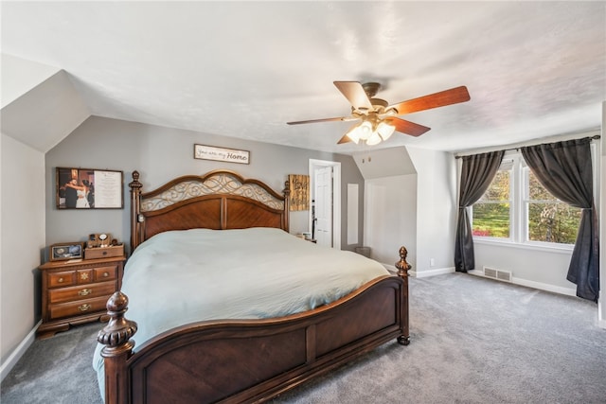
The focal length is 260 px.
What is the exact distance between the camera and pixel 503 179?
456 cm

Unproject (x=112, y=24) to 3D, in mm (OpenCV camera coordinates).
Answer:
(-1077, -1005, 1457)

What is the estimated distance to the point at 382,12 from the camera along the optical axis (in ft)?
4.41

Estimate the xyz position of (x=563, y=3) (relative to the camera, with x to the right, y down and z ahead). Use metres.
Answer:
(1.31, -1.00, 1.29)

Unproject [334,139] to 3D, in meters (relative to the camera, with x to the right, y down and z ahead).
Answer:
(0.50, -0.99, 4.09)

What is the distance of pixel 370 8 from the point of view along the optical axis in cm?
132

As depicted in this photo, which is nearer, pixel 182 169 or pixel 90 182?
pixel 90 182

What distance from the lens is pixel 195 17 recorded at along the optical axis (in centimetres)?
140

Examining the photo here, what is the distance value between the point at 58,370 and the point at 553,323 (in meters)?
4.82

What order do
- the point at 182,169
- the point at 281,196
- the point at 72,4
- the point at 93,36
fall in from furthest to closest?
the point at 281,196
the point at 182,169
the point at 93,36
the point at 72,4

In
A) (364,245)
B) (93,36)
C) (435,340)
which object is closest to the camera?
(93,36)

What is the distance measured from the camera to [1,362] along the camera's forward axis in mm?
1932

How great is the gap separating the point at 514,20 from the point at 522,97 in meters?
1.39

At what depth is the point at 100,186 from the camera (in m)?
3.10

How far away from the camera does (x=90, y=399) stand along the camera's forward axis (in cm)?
175

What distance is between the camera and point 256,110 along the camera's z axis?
2.82 meters

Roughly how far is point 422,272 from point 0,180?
216 inches

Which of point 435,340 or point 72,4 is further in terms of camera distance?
point 435,340

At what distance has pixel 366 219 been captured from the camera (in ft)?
18.3

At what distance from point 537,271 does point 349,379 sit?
3.95 metres

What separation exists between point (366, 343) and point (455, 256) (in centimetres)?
375

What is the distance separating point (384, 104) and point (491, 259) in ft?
13.4

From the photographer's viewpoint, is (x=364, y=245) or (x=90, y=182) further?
(x=364, y=245)
